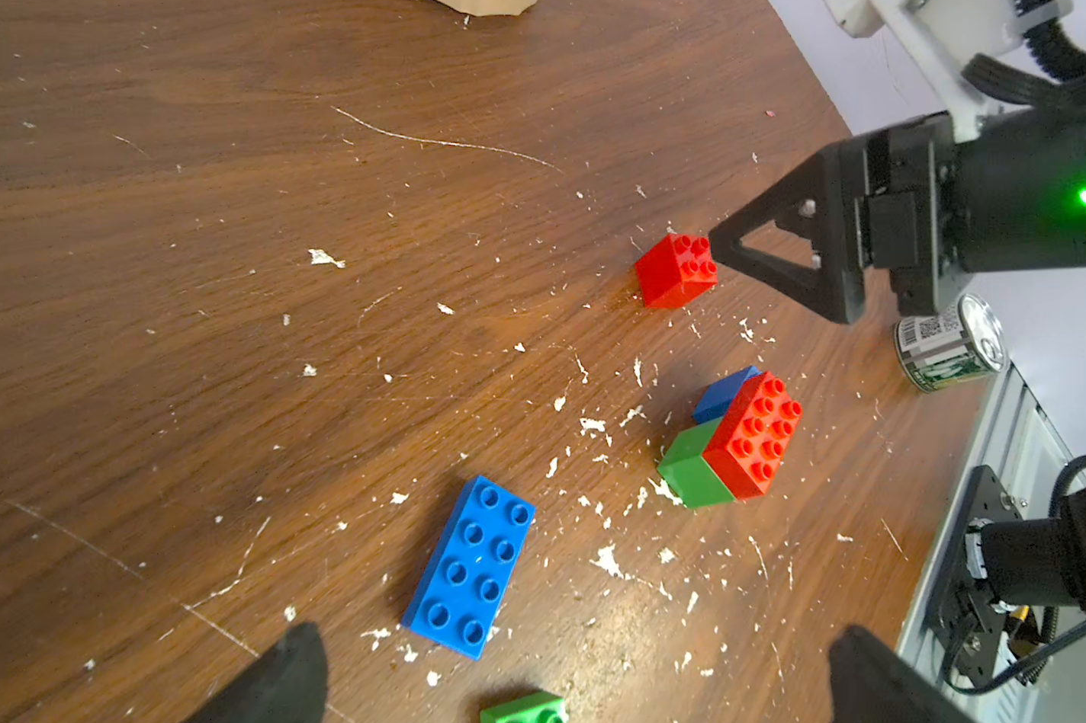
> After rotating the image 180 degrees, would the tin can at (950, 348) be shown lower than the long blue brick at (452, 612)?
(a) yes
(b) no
a
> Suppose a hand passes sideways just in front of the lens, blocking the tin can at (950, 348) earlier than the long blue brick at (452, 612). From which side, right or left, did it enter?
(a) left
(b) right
b
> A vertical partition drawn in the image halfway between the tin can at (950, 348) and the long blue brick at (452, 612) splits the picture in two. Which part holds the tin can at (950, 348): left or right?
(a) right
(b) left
a
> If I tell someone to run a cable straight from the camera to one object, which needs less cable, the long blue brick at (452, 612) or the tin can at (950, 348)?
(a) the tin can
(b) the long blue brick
b
